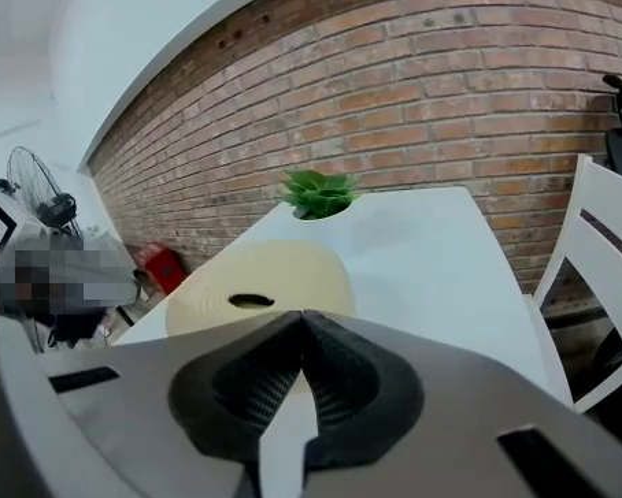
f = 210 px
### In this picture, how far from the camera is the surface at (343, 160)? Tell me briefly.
60.4 centimetres from the camera.

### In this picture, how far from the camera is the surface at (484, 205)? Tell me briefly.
52.1 centimetres from the camera.

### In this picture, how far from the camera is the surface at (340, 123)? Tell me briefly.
54.0 centimetres from the camera.

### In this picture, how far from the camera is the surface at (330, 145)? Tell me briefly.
59.0 centimetres from the camera.

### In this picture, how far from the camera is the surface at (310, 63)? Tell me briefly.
45.9 centimetres from the camera.

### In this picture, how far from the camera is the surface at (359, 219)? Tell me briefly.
49.6 centimetres from the camera.

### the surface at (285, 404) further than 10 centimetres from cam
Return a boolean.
True

